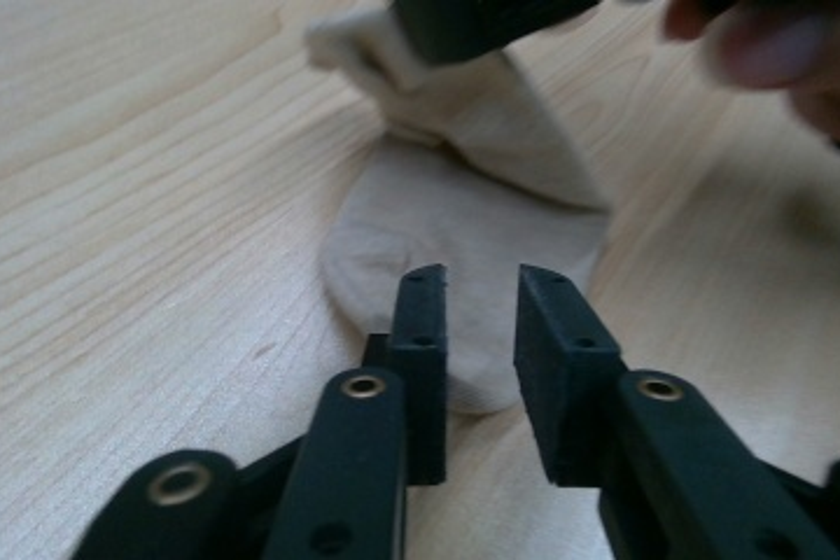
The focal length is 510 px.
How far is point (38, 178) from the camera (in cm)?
15.3
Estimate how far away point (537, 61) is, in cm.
21.6
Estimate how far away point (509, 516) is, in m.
0.113
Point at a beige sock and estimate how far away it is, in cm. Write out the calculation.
Position in the image: (430, 213)
Edges: (338, 217), (606, 200)
Size in pixels = √((606 - 338)² + (217 - 200)²) = 269 px
True size ≈ 8.7 cm
Distance = focal length × true size / size in pixels = 510 × 8.7 / 269 = 16.5 cm
